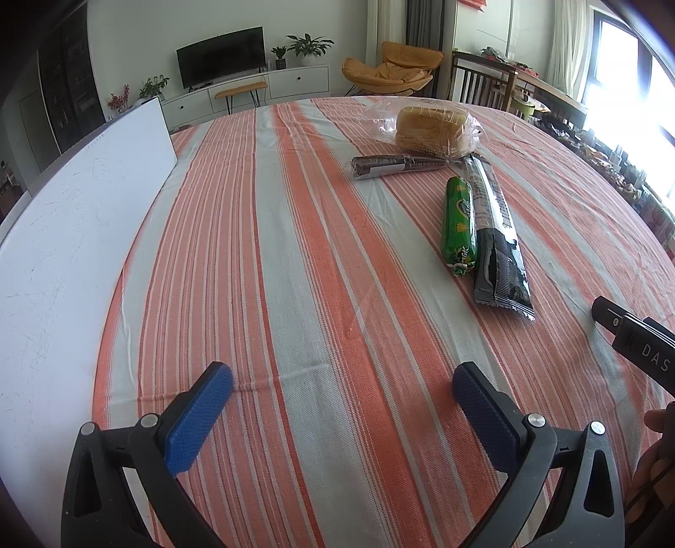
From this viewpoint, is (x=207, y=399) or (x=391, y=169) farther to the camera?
(x=391, y=169)

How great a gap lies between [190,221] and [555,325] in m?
0.281

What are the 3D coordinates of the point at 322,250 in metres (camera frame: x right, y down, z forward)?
(-0.011, -0.025, 0.159)

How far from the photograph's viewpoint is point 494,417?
6.8 cm

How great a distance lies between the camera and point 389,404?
10.5cm

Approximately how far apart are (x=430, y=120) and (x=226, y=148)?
0.243 metres

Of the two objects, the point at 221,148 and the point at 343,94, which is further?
the point at 343,94

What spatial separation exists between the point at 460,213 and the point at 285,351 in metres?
0.134

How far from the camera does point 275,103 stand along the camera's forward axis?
2034 millimetres

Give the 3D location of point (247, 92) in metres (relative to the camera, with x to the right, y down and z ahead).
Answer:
(-0.908, -1.914, 1.852)

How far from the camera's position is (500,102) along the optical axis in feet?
4.128

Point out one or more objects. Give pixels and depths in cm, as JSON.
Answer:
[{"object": "tablecloth", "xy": [295, 274], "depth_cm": 14.8}]

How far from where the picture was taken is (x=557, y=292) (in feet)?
0.453

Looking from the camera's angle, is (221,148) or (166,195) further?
(221,148)

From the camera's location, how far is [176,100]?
164.4 centimetres

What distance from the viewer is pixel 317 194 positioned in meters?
0.195

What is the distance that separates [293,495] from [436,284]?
0.131 meters

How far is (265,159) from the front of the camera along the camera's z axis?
240mm
